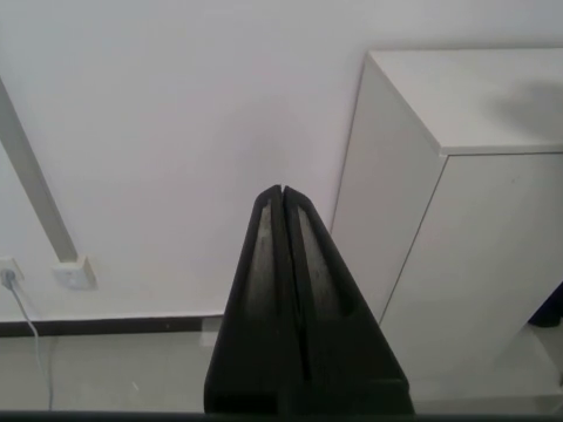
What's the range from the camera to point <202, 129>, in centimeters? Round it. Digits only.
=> 70
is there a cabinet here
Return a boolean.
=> True
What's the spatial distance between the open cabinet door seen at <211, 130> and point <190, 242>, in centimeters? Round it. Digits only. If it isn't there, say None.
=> None
